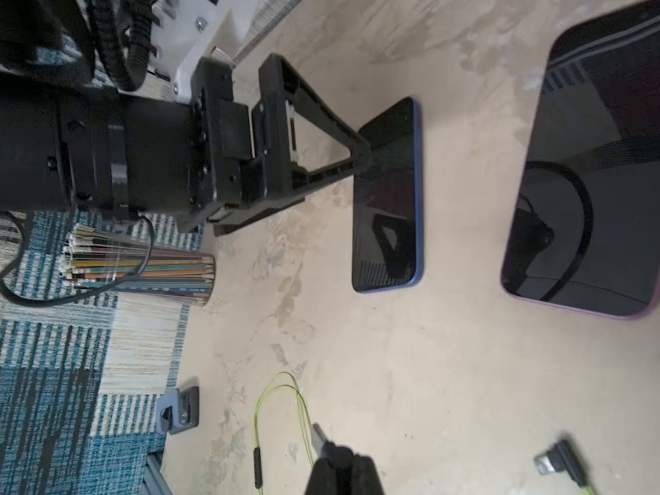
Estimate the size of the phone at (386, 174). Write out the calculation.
Real size ~ 15.1 cm
Opposite edges: (386, 110), (387, 289)
Size in pixels = sqrt((387 - 386)**2 + (289 - 110)**2) = 179 px
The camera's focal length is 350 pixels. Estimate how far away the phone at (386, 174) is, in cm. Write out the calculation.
Depth = focal length * real size / size in pixels = 350 * 15.1 / 179 = 29.5 cm
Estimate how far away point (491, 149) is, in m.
0.236
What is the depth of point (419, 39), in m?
0.304
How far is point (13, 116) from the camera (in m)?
0.146
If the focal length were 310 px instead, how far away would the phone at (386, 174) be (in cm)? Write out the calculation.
Depth = focal length * real size / size in pixels = 310 * 15.1 / 179 = 26.2 cm
